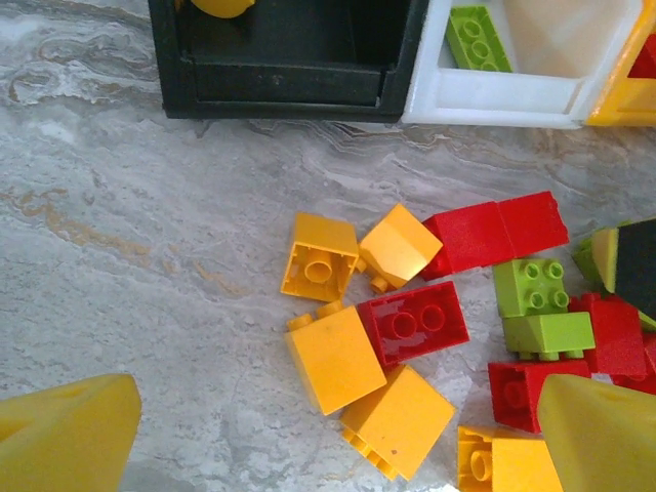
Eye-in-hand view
The camera is separated from the orange-yellow bricks at pixel <333, 359> by eighteen centimetres.
Between the spot at <395, 367> and the spot at <570, 422>, the one lying at greater depth is the spot at <395, 367>.
Taking depth into account, the orange-yellow bricks at pixel <333, 359> and the spot at <316, 220> are seven centimetres apart.
When the spot at <616, 91> and the spot at <316, 220> are compared by distance to the camera, the closer is the spot at <316, 220>.
Of the spot at <523, 220> and the spot at <403, 423>, the more distant from the viewpoint is the spot at <523, 220>.
Relative to the camera, the spot at <403, 53> sits at a depth of nineteen centimetres.
The spot at <570, 422> lies at a distance from the spot at <395, 367> of about eleven centimetres.
